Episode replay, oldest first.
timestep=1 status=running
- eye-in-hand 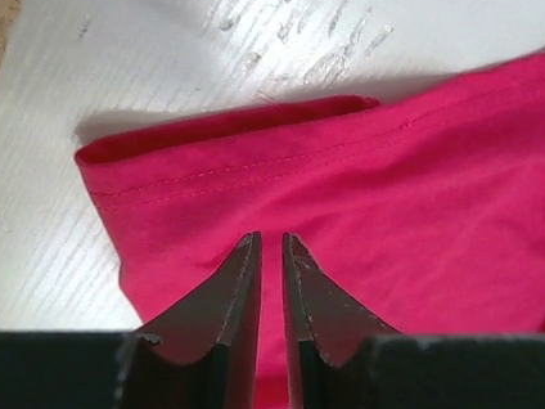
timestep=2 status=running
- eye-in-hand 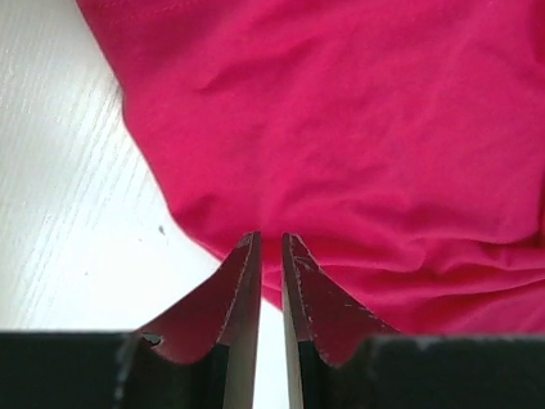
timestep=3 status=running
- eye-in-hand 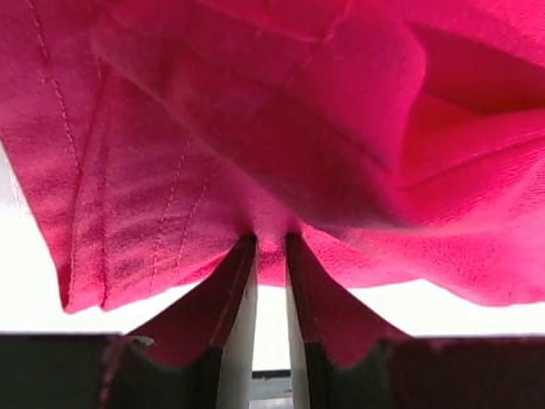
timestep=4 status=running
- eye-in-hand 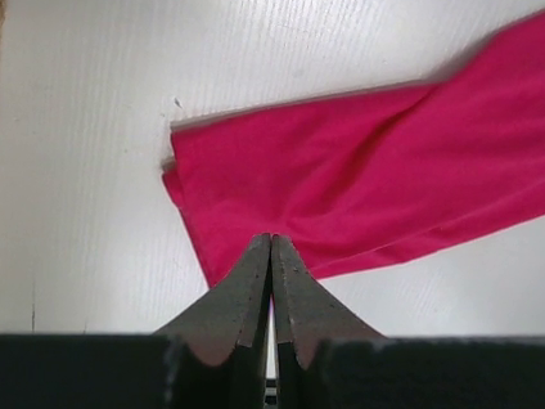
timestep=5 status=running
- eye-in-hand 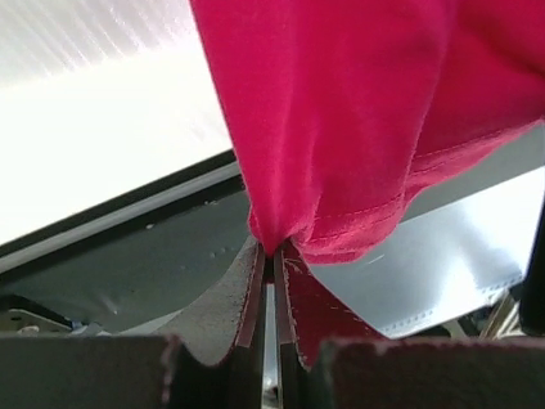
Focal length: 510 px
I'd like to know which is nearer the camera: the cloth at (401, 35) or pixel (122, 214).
cloth at (401, 35)
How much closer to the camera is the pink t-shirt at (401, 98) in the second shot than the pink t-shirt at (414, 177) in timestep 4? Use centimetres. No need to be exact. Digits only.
12
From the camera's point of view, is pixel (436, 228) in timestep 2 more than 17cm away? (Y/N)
Y
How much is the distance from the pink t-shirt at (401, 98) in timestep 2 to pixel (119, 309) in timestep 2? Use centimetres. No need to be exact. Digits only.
21
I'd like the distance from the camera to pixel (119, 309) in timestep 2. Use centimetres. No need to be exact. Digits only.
31
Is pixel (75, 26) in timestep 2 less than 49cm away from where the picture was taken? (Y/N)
Y
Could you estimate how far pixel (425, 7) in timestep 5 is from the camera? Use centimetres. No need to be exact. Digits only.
15
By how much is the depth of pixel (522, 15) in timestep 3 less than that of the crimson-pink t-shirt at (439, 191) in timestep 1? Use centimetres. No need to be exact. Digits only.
14
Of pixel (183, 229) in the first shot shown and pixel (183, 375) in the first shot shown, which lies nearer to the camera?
pixel (183, 375) in the first shot shown
